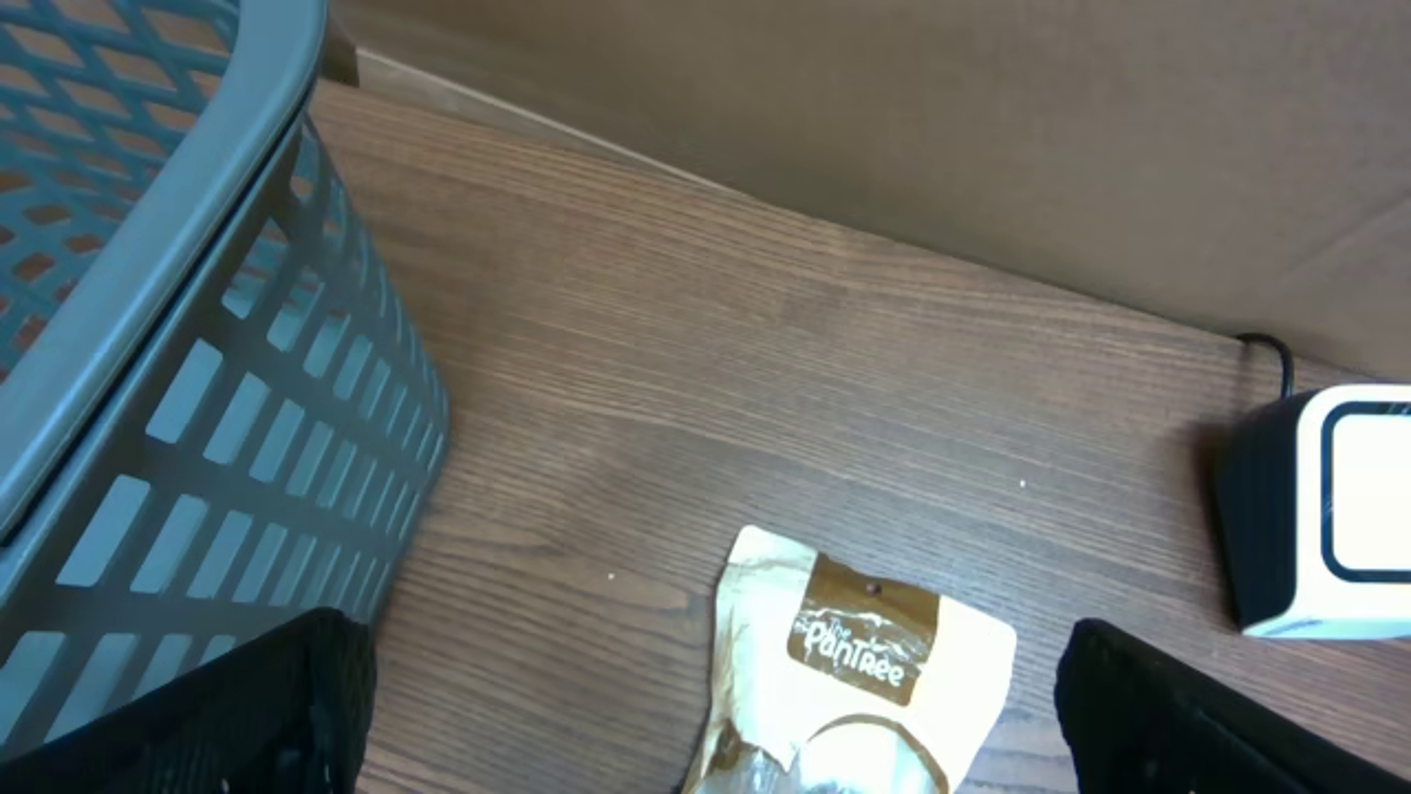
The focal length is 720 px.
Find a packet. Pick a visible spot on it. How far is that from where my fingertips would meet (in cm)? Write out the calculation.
Where the fingertips would meet: pixel (700, 652), depth ≈ 9.5 cm
Packet: pixel (860, 669), depth ≈ 36.0 cm
Forward = object depth - fingertip depth = 36.0 - 9.5 = 26.5 cm
Right of the fingertips ≈ 7.8 cm
Down from the fingertips ≈ 10.2 cm
Distance = √(forward² + right² + down²) = √(26.5² + 7.8² + 10.2²) = 29.4 cm
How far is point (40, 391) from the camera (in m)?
0.131
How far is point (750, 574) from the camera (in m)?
0.382
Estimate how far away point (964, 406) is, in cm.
43.2
